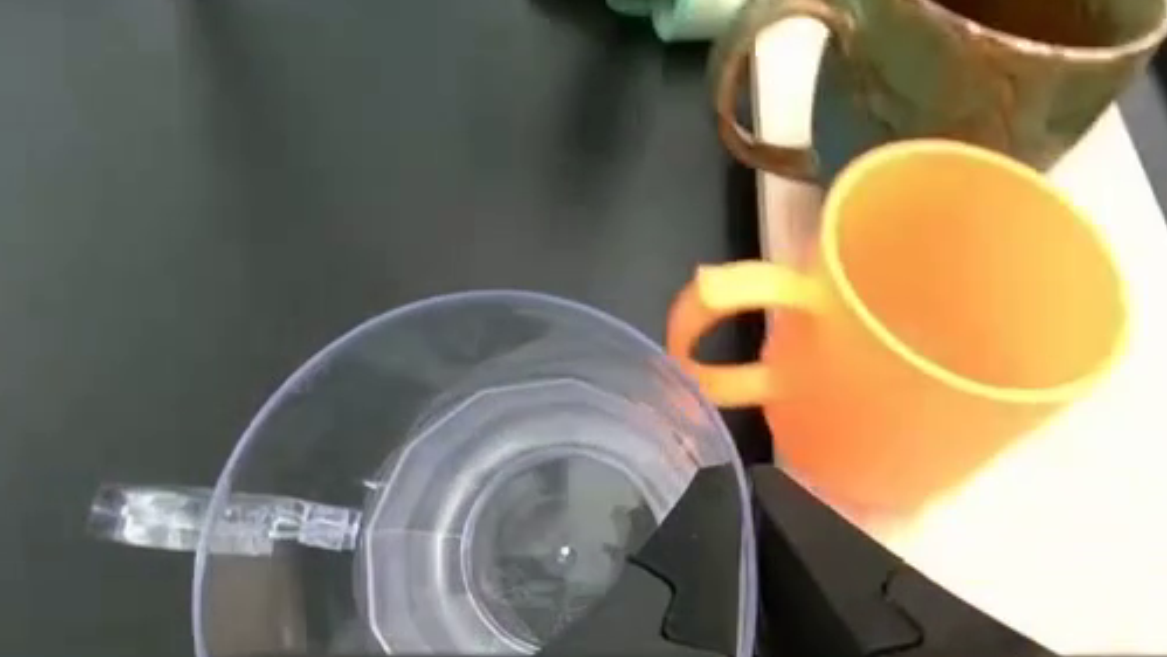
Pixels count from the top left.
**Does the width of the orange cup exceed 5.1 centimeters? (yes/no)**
Yes.

